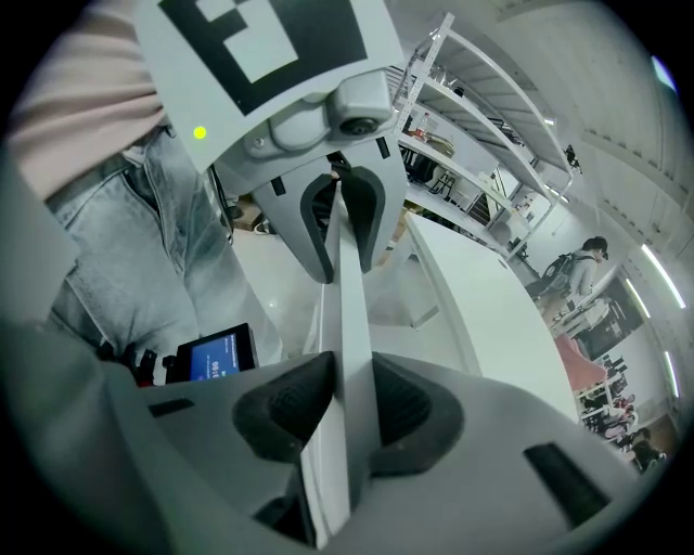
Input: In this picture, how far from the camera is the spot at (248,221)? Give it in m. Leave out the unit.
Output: 1.242
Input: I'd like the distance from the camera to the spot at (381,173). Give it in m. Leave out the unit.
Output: 0.096
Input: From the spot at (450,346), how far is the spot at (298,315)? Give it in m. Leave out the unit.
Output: 1.223
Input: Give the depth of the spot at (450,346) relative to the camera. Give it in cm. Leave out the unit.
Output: 116.1
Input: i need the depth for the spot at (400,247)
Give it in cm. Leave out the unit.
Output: 59.5
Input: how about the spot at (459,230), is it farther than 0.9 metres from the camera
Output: yes
